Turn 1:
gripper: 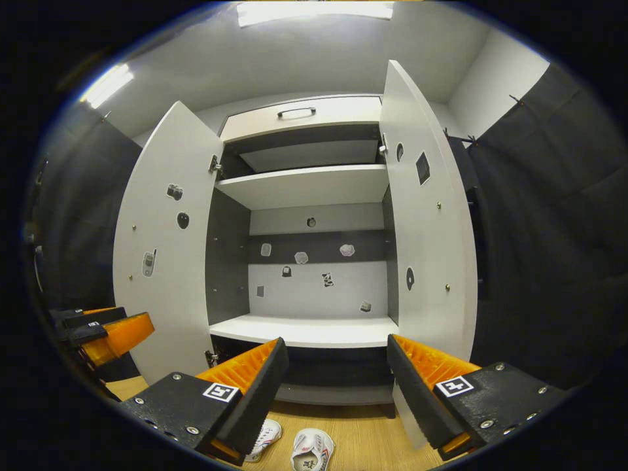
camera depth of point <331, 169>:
20.2 in.
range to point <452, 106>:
58.4 in.
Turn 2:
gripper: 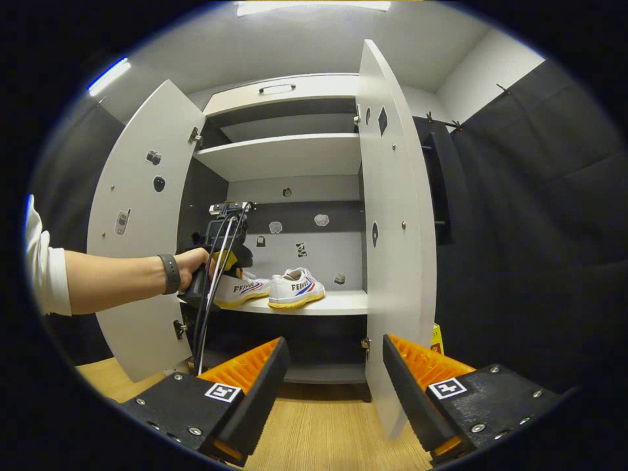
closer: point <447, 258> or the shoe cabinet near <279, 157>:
The shoe cabinet near <279, 157>.
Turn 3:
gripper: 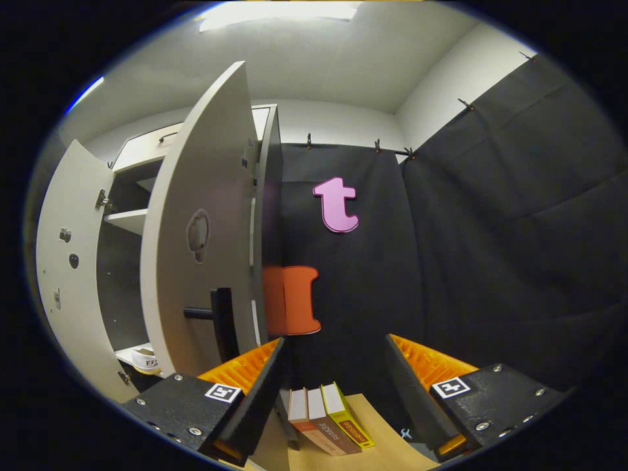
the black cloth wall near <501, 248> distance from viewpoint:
18.3 in.
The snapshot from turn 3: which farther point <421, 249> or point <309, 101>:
Point <309, 101>.
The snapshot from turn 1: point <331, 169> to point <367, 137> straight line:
8.1 in.
